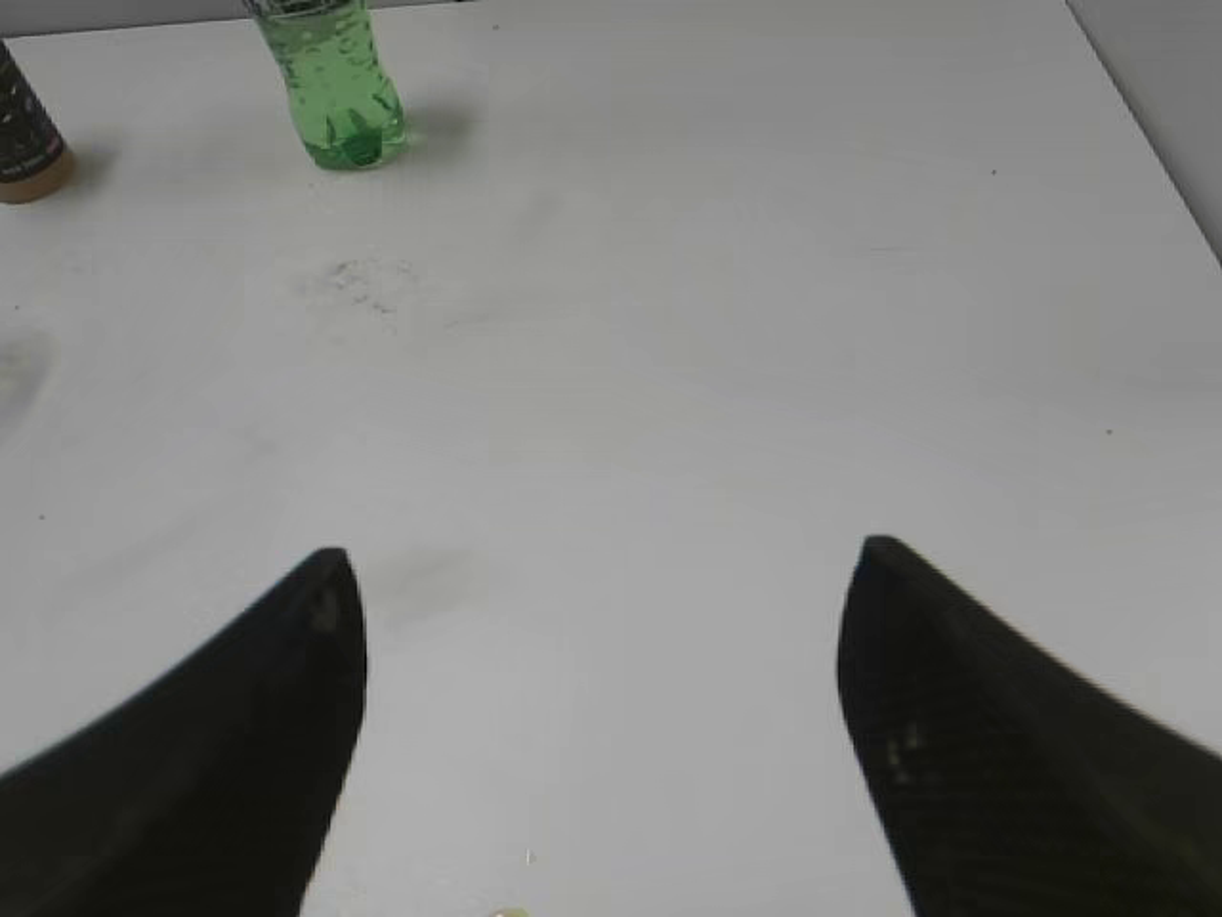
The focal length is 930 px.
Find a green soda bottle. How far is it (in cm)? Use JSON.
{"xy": [346, 106], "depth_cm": 51.0}
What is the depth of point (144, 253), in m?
0.505
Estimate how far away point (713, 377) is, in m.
0.434
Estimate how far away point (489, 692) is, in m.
0.353
